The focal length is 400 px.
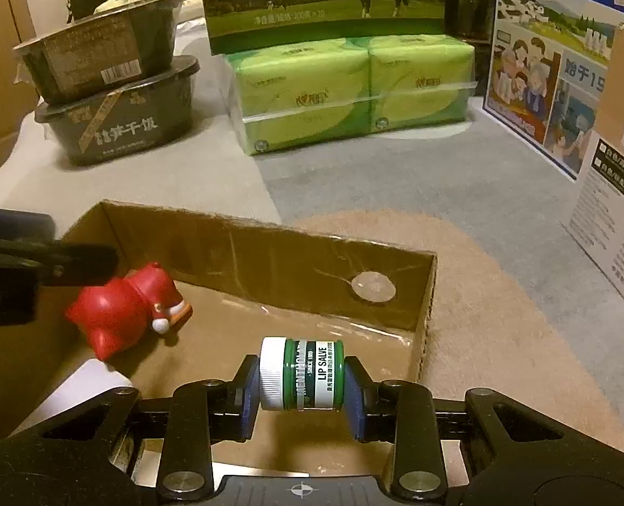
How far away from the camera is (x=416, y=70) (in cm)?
37.3

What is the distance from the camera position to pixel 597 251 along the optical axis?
258 mm

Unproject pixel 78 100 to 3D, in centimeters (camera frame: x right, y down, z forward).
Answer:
(-25.3, -17.0, 36.6)

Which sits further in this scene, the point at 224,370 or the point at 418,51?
the point at 418,51

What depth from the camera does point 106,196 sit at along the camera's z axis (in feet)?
1.188

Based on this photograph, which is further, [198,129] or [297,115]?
[198,129]

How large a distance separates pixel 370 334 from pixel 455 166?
21.3 cm

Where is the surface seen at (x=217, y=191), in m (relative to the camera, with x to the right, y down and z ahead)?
(-0.084, -0.056, 0.352)

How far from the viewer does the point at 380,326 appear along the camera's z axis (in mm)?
229

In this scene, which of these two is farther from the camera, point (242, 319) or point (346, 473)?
point (242, 319)

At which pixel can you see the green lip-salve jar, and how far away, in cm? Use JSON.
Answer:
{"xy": [301, 373], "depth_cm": 12.9}

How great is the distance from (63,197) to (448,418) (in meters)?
0.426

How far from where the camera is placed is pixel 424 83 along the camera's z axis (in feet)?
1.260

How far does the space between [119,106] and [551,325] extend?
0.440 m

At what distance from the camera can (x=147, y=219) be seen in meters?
0.231

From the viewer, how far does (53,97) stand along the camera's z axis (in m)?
0.359

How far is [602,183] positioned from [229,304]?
281mm

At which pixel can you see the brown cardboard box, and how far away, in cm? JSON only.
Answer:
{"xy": [270, 253], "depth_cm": 22.0}

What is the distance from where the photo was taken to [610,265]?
24.5 cm
